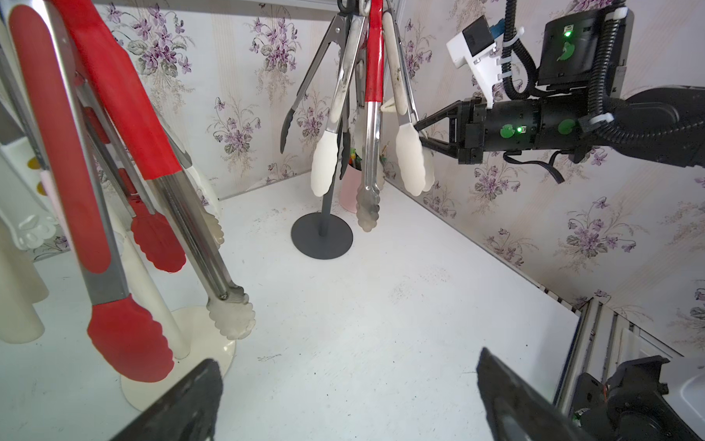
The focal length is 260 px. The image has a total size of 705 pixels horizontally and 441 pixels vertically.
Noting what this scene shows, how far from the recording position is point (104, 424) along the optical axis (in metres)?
0.304

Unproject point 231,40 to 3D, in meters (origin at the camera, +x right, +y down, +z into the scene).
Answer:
(-0.234, -0.327, 0.506)

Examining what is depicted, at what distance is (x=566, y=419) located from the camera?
0.213 feet

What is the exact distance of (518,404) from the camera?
0.238 ft

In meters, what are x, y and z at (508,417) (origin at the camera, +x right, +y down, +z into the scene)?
(0.047, 0.056, 0.079)

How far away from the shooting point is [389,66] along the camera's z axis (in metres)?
0.351

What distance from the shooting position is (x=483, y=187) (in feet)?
2.315

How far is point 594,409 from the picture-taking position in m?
0.384

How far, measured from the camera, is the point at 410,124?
13.81 inches

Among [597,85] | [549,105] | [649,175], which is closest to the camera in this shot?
[597,85]

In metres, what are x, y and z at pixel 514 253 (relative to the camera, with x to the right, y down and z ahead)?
(0.436, 0.083, 0.703)

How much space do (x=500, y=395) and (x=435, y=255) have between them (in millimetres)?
552

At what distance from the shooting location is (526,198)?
644 mm

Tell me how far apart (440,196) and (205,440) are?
0.801m

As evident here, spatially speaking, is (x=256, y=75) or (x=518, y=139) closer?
(x=518, y=139)

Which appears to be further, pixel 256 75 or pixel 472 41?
pixel 256 75

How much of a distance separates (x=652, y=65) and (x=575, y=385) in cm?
52.2

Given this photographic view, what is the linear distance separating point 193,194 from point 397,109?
0.875 feet

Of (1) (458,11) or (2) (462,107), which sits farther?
(1) (458,11)

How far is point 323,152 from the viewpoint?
383 mm

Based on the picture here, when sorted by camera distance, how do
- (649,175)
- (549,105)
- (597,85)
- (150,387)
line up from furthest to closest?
(649,175)
(150,387)
(549,105)
(597,85)

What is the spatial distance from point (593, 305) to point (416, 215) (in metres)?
0.436

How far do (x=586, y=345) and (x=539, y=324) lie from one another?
88mm
